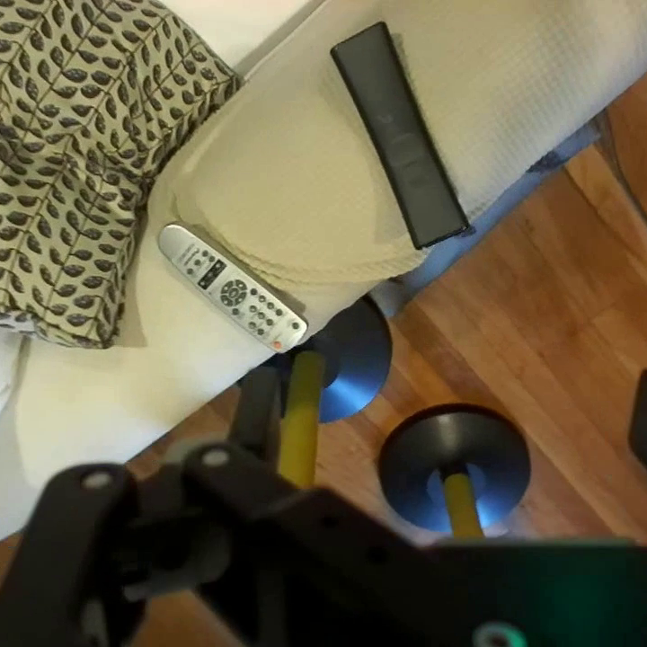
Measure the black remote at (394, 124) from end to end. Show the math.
Real span ~ 18.7 cm
Opposite edges: (356, 35), (444, 238)
Span in pixels = sqrt((444 - 356)**2 + (238 - 35)**2) = 221 px
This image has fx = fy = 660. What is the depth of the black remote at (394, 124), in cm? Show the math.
Depth = focal length * real span / span in pixels = 660 * 18.7 / 221 = 55.8 cm
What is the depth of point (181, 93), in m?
0.717
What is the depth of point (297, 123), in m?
0.617
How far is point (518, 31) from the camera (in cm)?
55.3
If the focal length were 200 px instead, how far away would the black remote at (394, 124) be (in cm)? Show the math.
Depth = focal length * real span / span in pixels = 200 * 18.7 / 221 = 16.9 cm
